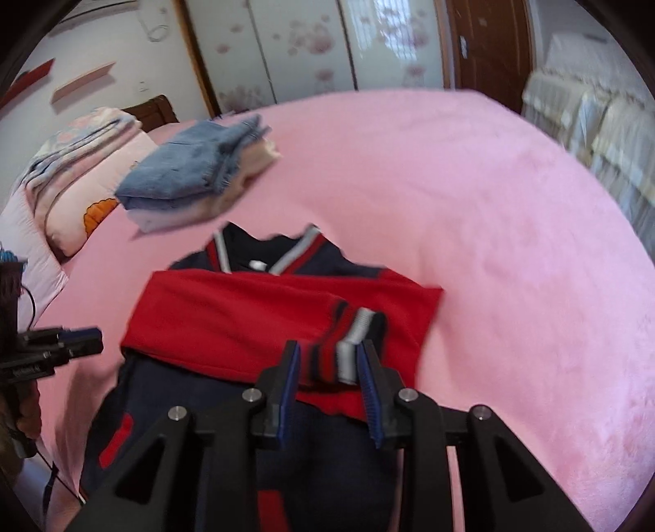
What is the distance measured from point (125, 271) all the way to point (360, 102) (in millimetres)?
995

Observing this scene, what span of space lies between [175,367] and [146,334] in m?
0.06

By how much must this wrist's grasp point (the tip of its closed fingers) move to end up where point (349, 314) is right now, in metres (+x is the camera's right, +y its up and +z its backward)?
(0.015, 0.011, -0.064)

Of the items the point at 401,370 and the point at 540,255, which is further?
the point at 540,255

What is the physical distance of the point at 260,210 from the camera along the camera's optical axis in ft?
1.17

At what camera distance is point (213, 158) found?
35.2cm

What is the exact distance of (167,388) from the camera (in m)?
0.18

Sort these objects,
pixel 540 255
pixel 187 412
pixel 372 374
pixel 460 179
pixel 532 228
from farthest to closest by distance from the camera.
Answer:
pixel 460 179 → pixel 532 228 → pixel 540 255 → pixel 372 374 → pixel 187 412

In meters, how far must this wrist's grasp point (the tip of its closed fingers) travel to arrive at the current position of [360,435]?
0.07

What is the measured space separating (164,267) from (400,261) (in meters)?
0.33

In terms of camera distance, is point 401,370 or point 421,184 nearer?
point 401,370

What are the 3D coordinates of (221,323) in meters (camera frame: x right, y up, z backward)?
(-0.094, -0.036, -0.204)

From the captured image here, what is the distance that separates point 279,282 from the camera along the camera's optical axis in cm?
23.4

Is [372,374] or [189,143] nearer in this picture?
[372,374]

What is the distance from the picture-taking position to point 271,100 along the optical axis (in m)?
1.75

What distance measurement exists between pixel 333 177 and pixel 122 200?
442 millimetres

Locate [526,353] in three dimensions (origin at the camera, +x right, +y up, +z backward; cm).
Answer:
(15.9, -5.8, -14.8)

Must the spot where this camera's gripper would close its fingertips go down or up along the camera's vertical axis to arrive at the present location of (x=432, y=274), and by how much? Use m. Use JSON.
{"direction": "up", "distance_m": 0.043}

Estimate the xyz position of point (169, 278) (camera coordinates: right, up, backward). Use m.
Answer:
(-0.193, 0.004, -0.261)

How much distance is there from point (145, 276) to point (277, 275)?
251 millimetres

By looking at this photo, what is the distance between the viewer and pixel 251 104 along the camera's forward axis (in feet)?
5.91

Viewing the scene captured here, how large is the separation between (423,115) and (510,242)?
58.8 cm

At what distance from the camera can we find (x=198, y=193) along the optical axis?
348 millimetres

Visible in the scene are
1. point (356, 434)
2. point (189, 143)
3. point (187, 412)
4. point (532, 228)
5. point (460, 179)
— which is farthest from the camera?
point (189, 143)

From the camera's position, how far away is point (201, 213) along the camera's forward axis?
374 mm

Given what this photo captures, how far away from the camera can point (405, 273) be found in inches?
9.01

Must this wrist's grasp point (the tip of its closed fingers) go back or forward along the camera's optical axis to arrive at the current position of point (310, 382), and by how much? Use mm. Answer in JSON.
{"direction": "forward", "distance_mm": 33}
